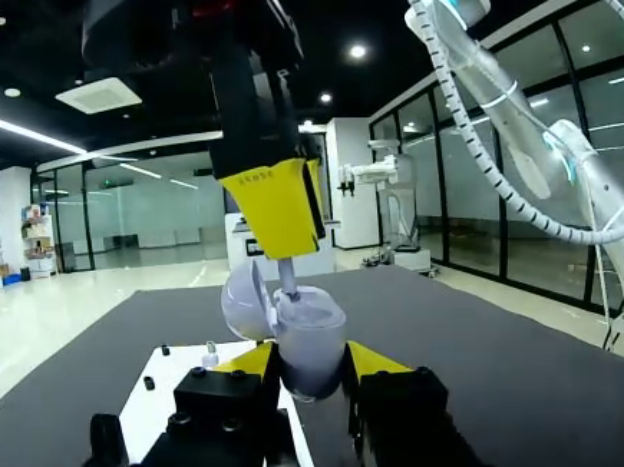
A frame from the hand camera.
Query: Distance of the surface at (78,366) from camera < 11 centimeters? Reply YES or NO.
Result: NO.
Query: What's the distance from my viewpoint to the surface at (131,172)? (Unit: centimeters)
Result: 432.5
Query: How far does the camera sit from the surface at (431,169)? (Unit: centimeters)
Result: 339.0
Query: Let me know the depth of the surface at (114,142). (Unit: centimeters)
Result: 408.1
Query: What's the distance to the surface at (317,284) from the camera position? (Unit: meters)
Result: 0.639
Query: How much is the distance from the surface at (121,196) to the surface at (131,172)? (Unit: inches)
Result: 17.3
